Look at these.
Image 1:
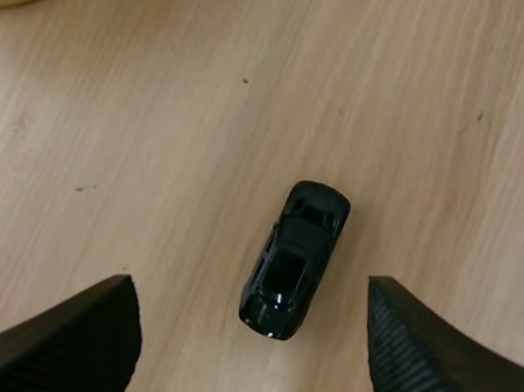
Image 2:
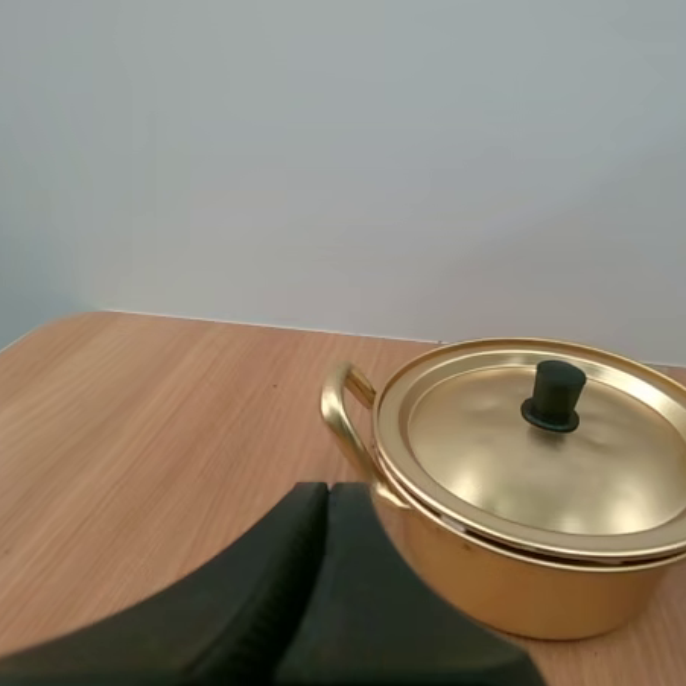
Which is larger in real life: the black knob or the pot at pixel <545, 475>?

pot

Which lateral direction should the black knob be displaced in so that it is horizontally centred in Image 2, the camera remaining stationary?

left

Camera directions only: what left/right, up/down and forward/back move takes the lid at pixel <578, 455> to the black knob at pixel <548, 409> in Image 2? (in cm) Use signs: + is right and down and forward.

[-1.0, -1.8, 1.2]

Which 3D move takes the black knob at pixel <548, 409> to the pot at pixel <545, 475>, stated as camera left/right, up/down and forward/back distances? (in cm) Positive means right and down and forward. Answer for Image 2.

[-0.7, 2.5, -2.2]

